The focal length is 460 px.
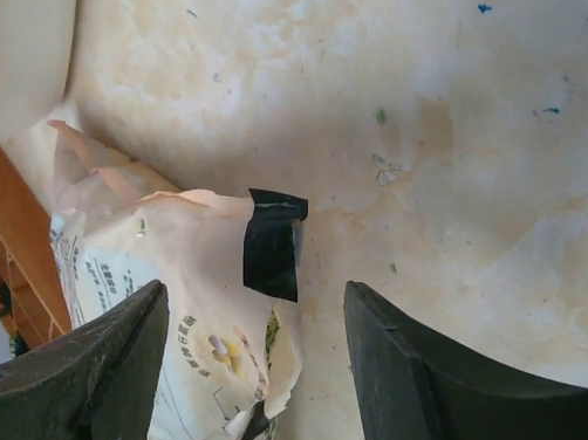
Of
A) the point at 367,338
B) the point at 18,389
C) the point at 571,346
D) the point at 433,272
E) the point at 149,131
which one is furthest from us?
the point at 149,131

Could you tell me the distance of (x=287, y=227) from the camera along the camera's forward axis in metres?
0.16

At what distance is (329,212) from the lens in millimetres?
198

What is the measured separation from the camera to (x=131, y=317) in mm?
106

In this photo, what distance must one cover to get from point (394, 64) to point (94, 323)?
122mm

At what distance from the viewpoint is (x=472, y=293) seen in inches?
6.56

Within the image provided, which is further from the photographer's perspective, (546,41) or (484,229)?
(484,229)

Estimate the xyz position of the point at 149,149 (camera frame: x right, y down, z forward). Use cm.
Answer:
(-8.8, -4.3, 27.6)

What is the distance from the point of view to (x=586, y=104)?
0.407 ft

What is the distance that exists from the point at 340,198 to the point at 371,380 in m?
0.10

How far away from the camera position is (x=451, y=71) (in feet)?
0.47

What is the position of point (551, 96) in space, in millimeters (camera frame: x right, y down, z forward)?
(70, -34, 129)

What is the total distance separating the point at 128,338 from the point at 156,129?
18.7cm

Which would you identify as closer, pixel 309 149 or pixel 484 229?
pixel 484 229

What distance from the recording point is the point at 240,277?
0.526ft

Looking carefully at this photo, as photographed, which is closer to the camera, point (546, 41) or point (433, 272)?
point (546, 41)

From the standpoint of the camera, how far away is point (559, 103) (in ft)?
0.42

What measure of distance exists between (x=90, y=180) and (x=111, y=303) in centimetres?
6.6

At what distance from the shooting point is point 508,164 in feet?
0.47

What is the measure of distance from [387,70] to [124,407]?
12.9cm

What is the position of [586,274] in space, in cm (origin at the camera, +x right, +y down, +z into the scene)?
(8.7, 1.6, 14.0)

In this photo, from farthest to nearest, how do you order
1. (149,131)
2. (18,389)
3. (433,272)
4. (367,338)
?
(149,131)
(433,272)
(367,338)
(18,389)
